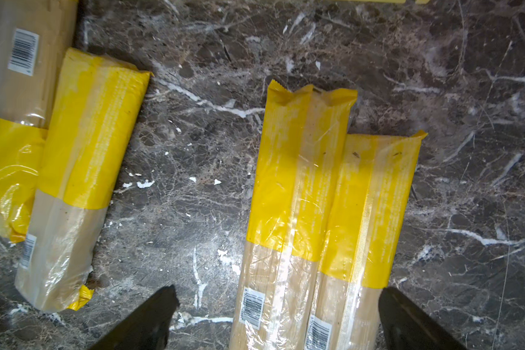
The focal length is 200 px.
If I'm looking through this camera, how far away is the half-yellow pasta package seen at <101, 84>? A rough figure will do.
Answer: 20 centimeters
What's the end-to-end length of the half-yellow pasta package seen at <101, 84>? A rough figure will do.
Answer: 26 centimeters
